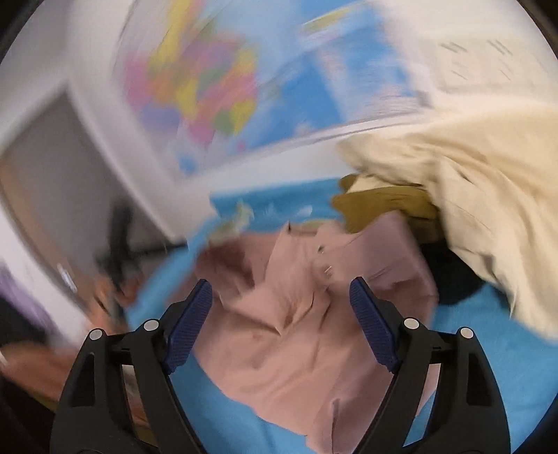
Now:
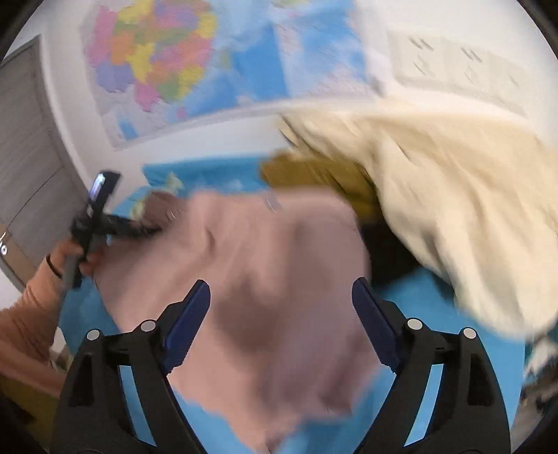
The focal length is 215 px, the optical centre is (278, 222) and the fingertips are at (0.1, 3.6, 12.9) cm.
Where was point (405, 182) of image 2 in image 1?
[462, 203]
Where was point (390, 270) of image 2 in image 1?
[461, 290]
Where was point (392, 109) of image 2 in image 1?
[442, 121]
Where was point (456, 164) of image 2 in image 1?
[507, 180]
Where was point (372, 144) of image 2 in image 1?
[429, 167]
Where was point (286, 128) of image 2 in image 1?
[347, 154]
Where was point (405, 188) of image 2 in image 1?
[462, 209]
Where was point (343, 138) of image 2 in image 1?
[402, 163]
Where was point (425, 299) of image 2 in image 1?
[486, 316]
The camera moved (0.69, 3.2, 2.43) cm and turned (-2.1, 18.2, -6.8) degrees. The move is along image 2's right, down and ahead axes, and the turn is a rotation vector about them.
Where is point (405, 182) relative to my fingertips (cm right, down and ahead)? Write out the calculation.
Match in image 1: (462, 203)
Lens distortion: too large to triangulate
Estimated depth: about 14.2 cm
Right of the camera: about 9.8 cm
Down from the camera: about -3.1 cm
Offset = (right, down, depth) - fingertips = (9.8, -3.1, 14.2) - (0.1, 3.6, 12.9) = (9.7, -6.7, 1.3) cm
Between the fingers? no
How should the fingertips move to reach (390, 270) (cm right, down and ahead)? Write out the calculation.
Match in image 1: (461, 290)
Lens distortion: too large to triangulate
Estimated depth: about 18.1 cm
Right of the camera: about 10.7 cm
Down from the camera: about 4.5 cm
Offset = (right, down, depth) - fingertips = (10.7, 4.5, 18.1) - (0.1, 3.6, 12.9) = (10.6, 0.9, 5.2) cm
Between the fingers? no
